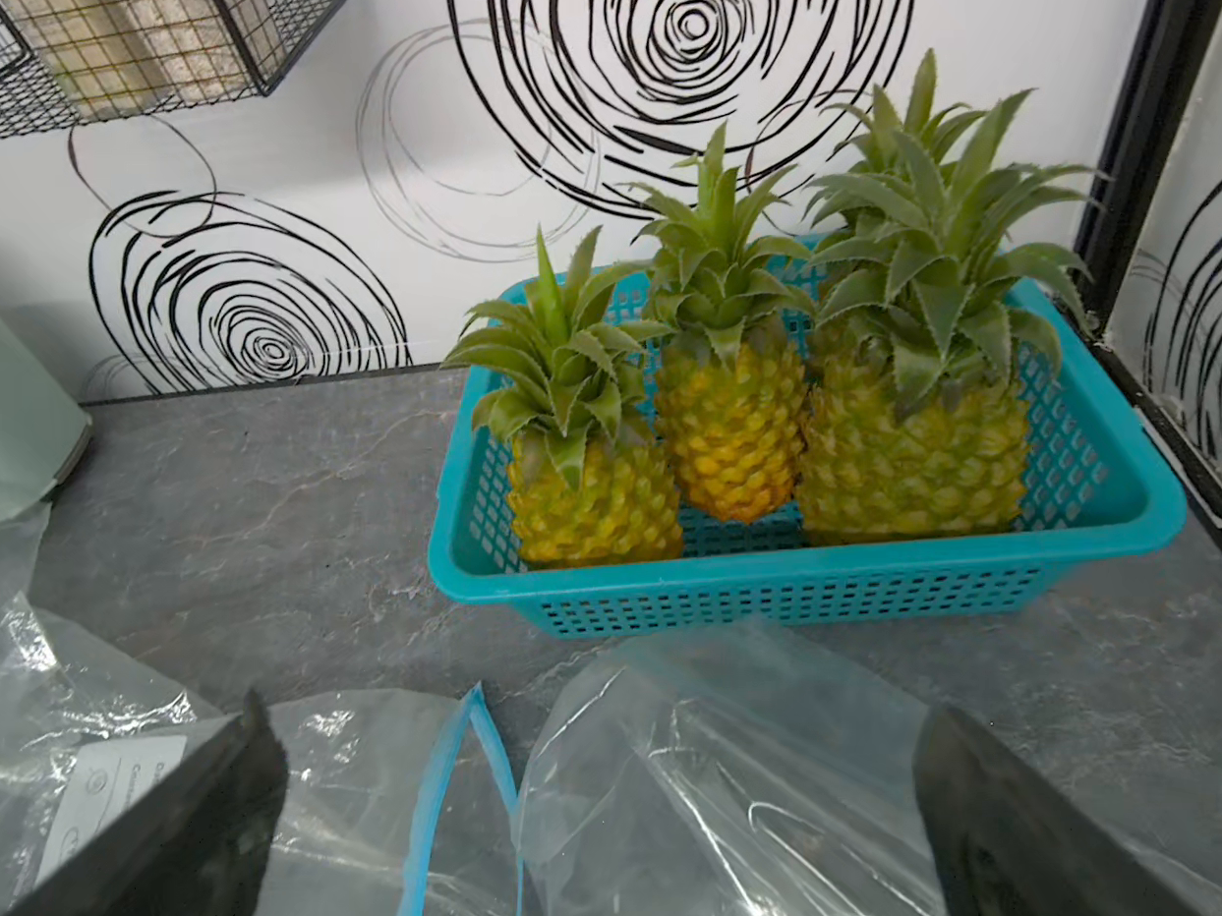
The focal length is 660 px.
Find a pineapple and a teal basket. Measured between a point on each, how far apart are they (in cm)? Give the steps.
Pineapple: pixel (728, 399), depth ≈ 37.0 cm
Teal basket: pixel (1102, 505), depth ≈ 31.7 cm
Difference across the image ≈ 17.7 cm
Depth difference = 37.0 − 31.7 = 5.3 cm
Distance = √(difference across the image² + depth difference²) = √(17.7² + 5.3²) = 18.5 cm
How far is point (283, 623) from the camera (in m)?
0.457
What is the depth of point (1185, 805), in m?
0.295
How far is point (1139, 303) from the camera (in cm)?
51.8
